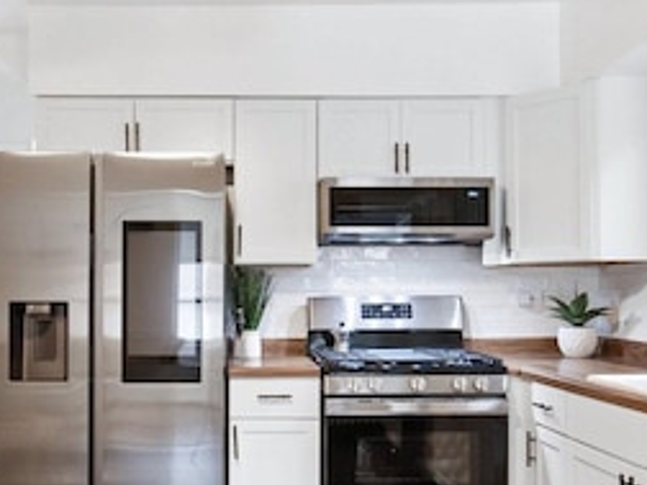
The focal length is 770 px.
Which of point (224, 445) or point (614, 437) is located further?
point (224, 445)

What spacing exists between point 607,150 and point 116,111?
2141 millimetres

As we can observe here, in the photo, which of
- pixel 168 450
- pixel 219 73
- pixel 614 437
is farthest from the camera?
pixel 219 73

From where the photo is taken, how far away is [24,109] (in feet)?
14.9

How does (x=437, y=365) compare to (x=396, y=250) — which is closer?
(x=437, y=365)

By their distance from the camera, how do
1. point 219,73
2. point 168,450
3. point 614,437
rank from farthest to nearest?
1. point 219,73
2. point 168,450
3. point 614,437

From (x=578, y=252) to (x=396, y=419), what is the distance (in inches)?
42.0

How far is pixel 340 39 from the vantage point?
361 cm

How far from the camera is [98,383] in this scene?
292 cm

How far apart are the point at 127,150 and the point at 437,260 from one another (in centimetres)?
159

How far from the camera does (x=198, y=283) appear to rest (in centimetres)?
302

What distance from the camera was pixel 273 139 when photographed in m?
3.57

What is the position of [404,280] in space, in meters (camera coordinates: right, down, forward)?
(0.38, 0.20, 3.84)

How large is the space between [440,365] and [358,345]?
602 mm

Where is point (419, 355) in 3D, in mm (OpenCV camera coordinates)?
(420, 518, 3545)

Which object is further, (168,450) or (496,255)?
(496,255)

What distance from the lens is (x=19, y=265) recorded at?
291cm

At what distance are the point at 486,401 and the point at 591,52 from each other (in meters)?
1.52

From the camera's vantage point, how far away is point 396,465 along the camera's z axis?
316 centimetres

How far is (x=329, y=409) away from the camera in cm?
311

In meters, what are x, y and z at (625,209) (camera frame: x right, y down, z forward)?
(1.23, -0.13, 3.38)

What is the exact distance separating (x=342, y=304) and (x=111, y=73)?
5.02 ft

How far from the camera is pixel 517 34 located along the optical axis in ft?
12.1
